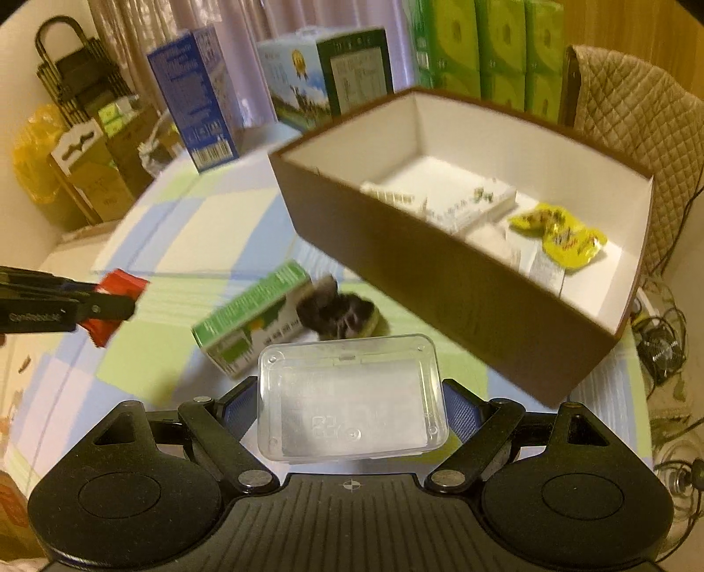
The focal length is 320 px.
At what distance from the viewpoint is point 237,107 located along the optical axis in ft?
2.057

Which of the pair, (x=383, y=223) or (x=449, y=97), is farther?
(x=449, y=97)

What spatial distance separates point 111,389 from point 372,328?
31.7 centimetres

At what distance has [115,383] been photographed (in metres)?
0.311

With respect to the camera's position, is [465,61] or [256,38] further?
[256,38]

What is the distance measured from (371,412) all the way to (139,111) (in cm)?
155.4

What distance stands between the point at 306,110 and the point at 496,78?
32.6 centimetres

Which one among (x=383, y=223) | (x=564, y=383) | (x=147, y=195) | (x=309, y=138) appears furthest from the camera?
(x=147, y=195)

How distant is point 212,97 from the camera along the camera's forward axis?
457 millimetres

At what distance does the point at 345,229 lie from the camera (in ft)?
0.966

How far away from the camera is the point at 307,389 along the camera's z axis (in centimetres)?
12.7

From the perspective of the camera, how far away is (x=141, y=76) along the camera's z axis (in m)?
1.230

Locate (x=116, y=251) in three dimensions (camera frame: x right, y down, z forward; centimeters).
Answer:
(-42.2, -9.7, 47.8)

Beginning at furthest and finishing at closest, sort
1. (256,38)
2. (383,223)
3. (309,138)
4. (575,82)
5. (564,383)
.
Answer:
(256,38), (575,82), (309,138), (383,223), (564,383)

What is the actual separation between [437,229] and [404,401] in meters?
0.119

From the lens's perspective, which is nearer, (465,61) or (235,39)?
(465,61)

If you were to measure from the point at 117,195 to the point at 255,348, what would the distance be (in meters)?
1.201

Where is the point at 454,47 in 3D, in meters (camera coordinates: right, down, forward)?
(0.143, -0.358, 0.337)

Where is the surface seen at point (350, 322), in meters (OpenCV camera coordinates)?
(-0.001, 0.015, 0.277)

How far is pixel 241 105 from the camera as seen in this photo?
1.381 metres

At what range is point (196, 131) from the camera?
499mm

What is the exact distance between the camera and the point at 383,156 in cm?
42.6

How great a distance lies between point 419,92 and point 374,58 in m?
0.112
